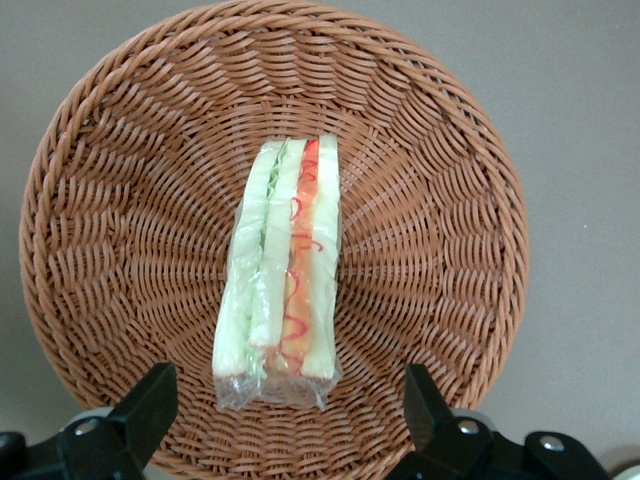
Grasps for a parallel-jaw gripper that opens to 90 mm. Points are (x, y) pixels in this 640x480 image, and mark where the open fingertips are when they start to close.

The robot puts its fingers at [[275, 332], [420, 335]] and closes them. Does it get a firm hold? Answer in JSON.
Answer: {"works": false, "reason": "finger_hits_object"}

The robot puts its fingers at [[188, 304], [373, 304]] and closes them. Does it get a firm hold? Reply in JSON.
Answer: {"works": true}

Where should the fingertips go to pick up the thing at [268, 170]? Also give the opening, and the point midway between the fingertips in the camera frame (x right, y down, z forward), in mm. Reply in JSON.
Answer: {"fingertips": [[207, 288], [355, 301]], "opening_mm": 66, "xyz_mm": [-19, 22, 173]}

